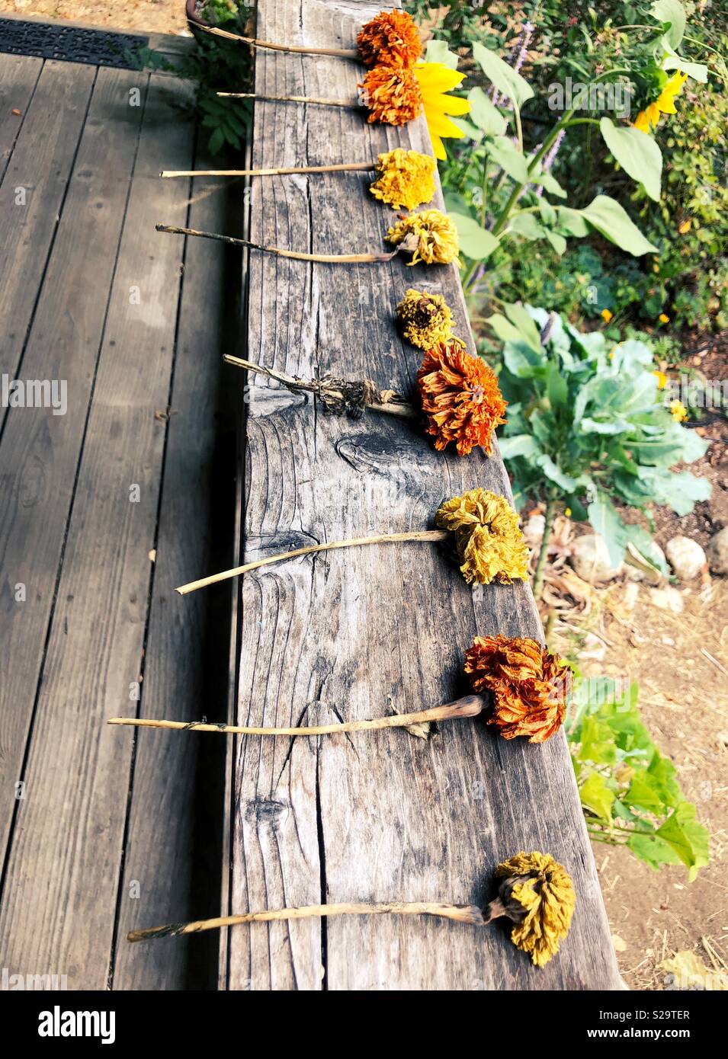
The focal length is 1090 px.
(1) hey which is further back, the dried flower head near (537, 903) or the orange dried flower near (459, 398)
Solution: The orange dried flower
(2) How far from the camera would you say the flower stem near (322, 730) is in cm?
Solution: About 41.9cm
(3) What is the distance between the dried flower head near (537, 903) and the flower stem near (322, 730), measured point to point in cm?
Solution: About 10.0cm
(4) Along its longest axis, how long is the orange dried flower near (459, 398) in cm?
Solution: About 5.7cm
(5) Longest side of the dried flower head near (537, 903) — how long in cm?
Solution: About 3.9cm
